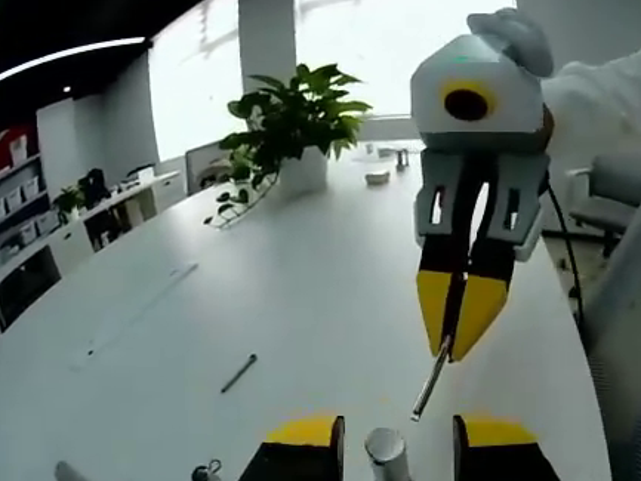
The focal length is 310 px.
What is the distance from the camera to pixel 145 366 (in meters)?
0.305

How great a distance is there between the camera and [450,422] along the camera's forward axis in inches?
7.15

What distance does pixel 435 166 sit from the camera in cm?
18.4

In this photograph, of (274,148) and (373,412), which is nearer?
(373,412)

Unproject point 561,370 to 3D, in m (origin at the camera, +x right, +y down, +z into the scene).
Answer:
(0.199, 0.107, 0.188)

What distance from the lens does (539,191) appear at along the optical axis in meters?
0.144

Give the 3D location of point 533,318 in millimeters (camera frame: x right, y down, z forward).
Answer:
(213, 76, 256)

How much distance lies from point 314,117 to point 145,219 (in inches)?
113.88

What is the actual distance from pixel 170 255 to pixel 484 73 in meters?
0.650

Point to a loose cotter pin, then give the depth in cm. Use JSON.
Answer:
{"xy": [237, 373], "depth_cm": 27.3}

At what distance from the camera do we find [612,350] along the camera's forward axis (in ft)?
0.558

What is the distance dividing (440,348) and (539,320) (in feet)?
0.623

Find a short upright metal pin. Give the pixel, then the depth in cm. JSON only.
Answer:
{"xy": [388, 465], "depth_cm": 11.6}

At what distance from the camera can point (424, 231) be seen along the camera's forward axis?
174mm

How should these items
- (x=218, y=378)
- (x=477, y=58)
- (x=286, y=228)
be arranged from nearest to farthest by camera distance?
(x=477, y=58), (x=218, y=378), (x=286, y=228)

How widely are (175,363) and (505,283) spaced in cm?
32.7

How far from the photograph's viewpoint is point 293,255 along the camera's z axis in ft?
1.632

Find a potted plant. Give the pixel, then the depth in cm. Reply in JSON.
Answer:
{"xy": [292, 126], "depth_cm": 76.1}

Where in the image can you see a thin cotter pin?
(431, 382)

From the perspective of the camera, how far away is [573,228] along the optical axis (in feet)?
5.877

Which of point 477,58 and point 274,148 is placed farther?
point 274,148
